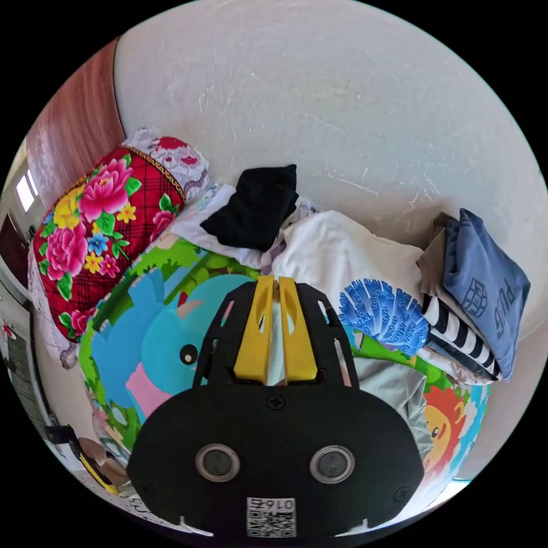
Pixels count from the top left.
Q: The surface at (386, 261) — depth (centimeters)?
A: About 36.4 centimeters.
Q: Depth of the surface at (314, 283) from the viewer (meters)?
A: About 0.320 meters.
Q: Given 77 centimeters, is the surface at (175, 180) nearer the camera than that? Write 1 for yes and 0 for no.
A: 1
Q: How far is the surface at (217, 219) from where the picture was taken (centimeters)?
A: About 47.8 centimeters.
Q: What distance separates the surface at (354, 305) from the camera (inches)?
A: About 11.3 inches.
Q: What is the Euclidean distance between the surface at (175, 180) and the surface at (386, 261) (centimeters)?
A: About 76.3 centimeters.
